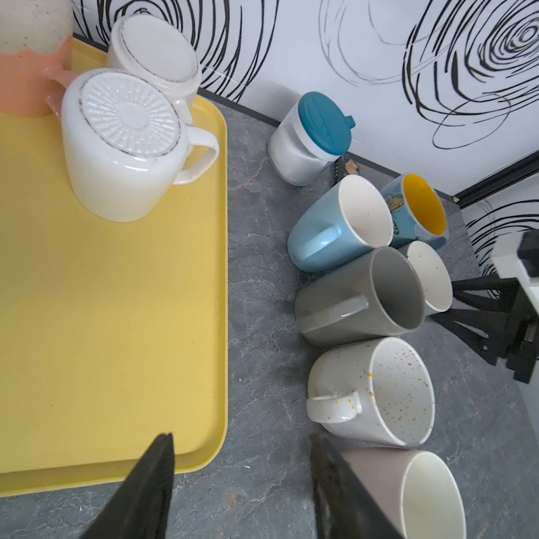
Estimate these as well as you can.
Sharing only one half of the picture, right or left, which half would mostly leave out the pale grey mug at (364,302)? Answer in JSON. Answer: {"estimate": "left"}
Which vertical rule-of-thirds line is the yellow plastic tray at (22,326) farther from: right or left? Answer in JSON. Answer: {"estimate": "right"}
